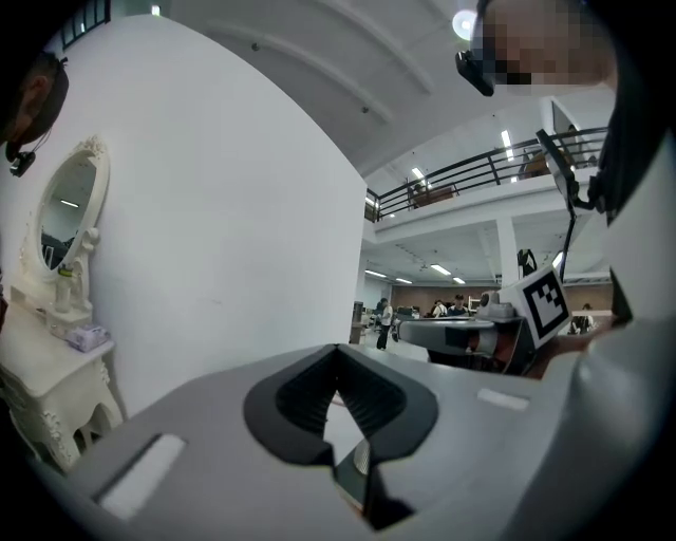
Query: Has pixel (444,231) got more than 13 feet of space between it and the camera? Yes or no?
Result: no
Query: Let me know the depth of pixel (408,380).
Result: 0.2 feet from the camera.
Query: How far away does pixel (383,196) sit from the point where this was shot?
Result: 11.4 feet or so.
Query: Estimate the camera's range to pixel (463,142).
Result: Depth: 9.4 feet.
